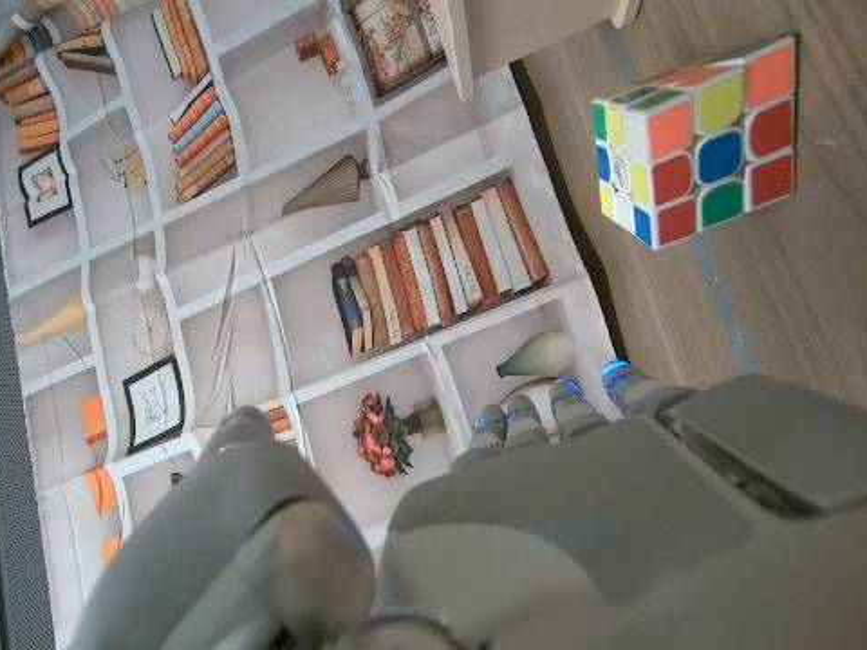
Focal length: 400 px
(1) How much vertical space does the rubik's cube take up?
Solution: 0.057m.
